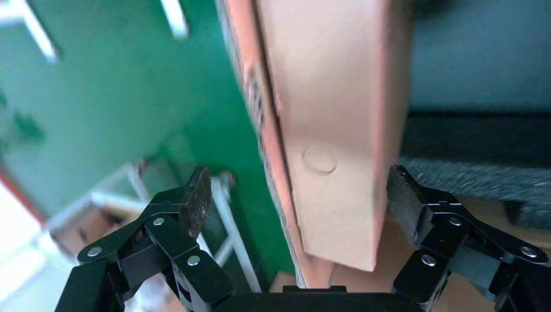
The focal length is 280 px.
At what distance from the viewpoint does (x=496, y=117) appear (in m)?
0.348
